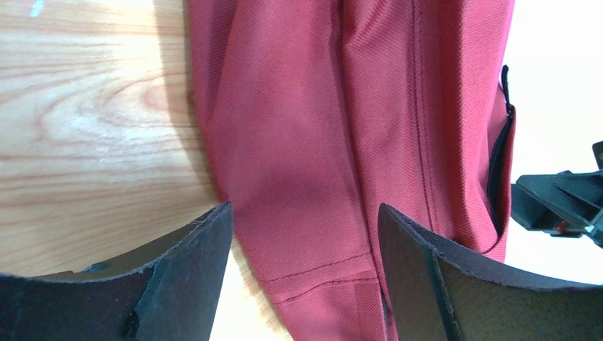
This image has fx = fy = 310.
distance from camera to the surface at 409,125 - 15.5 cm
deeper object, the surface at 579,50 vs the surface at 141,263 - the surface at 579,50
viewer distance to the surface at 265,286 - 16.8 cm
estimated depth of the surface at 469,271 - 7.2 cm
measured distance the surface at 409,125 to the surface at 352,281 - 9.5 cm
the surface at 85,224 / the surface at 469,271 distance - 12.6 cm
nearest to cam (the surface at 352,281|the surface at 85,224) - the surface at 85,224
